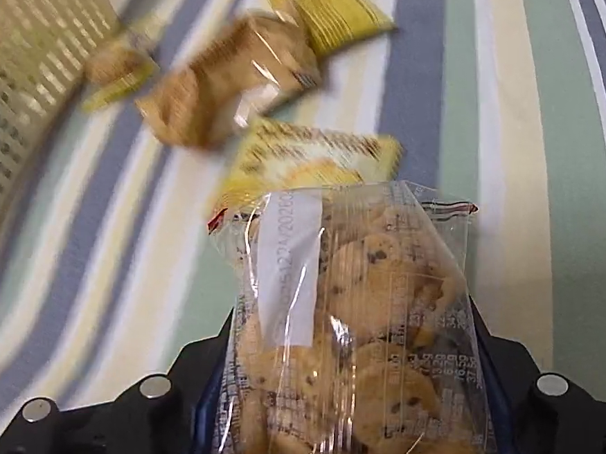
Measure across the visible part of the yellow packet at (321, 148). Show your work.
Physical size ≈ 7.3 cm
Edges: (231, 168), (386, 135)
Size in the image = sqrt((386 - 231)^2 + (168 - 135)^2) = 158 px
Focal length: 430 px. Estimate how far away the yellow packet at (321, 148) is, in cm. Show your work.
Depth = focal length * physical size / size in the image = 430 * 7.3 / 158 = 19.9 cm
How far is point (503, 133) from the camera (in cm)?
18.9
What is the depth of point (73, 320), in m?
0.18
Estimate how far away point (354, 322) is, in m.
0.08
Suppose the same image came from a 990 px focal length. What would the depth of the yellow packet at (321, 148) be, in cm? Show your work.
Depth = focal length * physical size / size in the image = 990 * 7.3 / 158 = 45.7 cm
